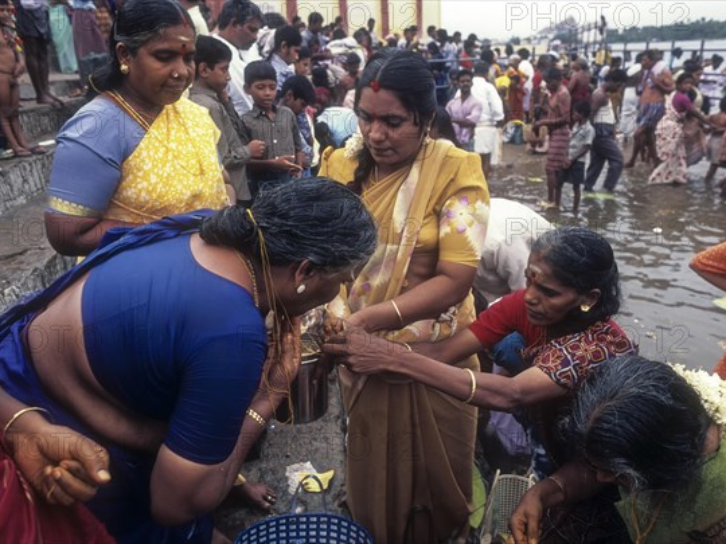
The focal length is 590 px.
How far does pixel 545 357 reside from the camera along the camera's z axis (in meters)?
1.99

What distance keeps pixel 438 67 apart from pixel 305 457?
12120mm

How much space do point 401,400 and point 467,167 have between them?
96cm

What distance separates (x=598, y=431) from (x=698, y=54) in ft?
59.7

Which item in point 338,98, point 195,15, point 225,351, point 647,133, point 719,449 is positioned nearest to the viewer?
point 225,351

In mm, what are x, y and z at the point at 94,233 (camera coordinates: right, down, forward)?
(-954, -139, 2120)

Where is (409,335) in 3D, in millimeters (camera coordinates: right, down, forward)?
(182, 248, 2327)

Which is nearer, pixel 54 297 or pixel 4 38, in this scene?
pixel 54 297

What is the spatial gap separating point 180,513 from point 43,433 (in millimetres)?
379

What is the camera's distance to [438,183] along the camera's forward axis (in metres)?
2.16

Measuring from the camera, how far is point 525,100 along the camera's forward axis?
49.6 feet

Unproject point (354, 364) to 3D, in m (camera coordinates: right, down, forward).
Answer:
(-0.03, 0.32, 2.04)

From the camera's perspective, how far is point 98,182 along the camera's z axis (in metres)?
2.08

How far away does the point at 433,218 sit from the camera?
2.19 meters

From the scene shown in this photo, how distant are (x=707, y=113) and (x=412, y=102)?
14.1m

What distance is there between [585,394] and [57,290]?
1488mm

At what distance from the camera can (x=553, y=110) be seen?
335 inches

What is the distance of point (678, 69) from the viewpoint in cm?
1562

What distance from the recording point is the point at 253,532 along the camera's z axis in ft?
6.84

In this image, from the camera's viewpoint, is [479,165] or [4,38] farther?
[4,38]

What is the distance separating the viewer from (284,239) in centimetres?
140

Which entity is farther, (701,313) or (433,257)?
(701,313)

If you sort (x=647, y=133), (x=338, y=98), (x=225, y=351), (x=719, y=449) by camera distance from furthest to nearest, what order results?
(x=647, y=133) > (x=338, y=98) > (x=719, y=449) > (x=225, y=351)
